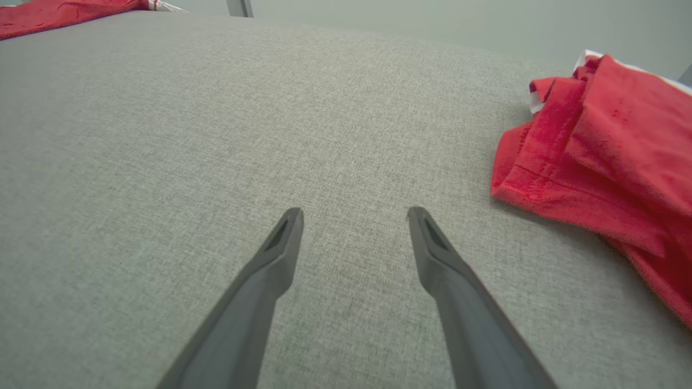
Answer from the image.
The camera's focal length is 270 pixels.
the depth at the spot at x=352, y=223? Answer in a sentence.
I'd say 5.0 in.
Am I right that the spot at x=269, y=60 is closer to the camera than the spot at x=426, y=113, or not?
no
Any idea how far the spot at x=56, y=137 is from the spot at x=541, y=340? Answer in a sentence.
I get 11.7 in.
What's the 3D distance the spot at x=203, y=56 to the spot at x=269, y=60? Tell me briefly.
About 2.5 in.
